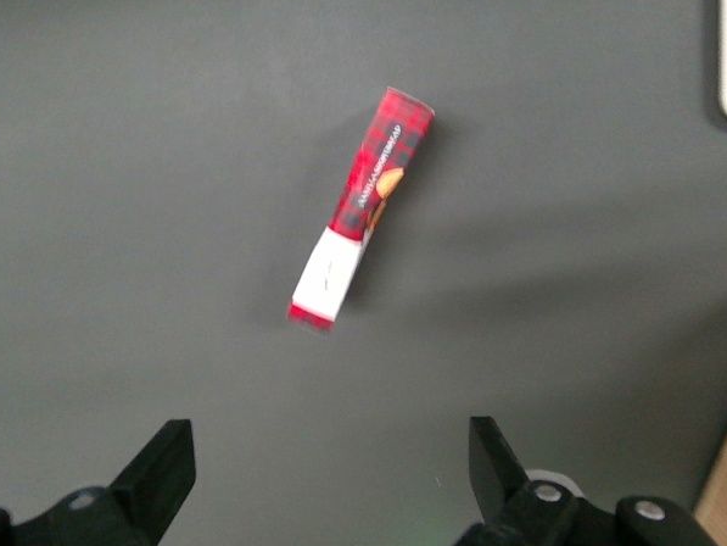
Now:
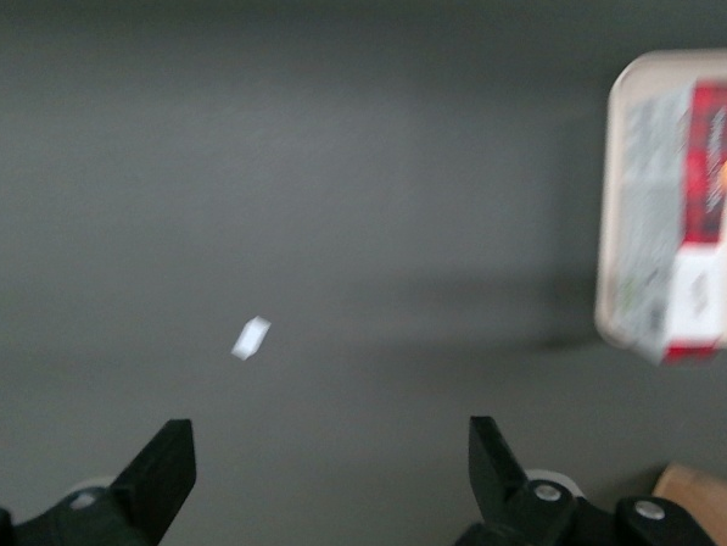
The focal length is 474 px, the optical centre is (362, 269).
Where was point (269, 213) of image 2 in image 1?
[357, 64]
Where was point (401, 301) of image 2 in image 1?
[506, 130]
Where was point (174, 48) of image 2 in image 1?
out of view
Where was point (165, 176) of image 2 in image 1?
[245, 46]
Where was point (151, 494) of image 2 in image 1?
on the gripper
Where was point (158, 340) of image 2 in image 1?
[269, 219]
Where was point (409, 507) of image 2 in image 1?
[540, 342]
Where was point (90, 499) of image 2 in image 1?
on the gripper
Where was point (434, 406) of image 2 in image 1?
[553, 235]
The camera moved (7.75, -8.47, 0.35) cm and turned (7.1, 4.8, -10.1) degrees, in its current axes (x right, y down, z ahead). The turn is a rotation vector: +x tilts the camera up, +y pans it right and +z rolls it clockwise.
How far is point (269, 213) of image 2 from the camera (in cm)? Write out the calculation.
In image 1: (357, 64)
Lens distortion: small
Without the rotation = (357, 64) rotated by (-7.1, -4.8, 10.1) degrees = (348, 129)
Parallax in y = 129 − 213 = -84 px
Pixels from centre = 129 − 269 = -140 px
Depth = (focal length × move down − pixels from centre × move ahead) / parallax = (474 × (-8.47) − (-140) × 0.35) / (-84) = (-4014.78 − (-49)) / (-84) = -3965.78 / (-84) = 47.2 cm
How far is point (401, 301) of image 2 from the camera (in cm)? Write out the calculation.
In image 1: (506, 130)
Lens distortion: small
Without the rotation = (506, 130) rotated by (-7.1, -4.8, 10.1) degrees = (477, 216)
Parallax in y = 216 − 301 = -85 px
Pixels from centre = 216 − 269 = -53 px
Depth = (focal length × move down − pixels from centre × move ahead) / parallax = (474 × (-8.47) − (-53) × 0.35) / (-85) = (-4014.78 − (-18.55)) / (-85) = -3996.23 / (-85) = 47.0 cm
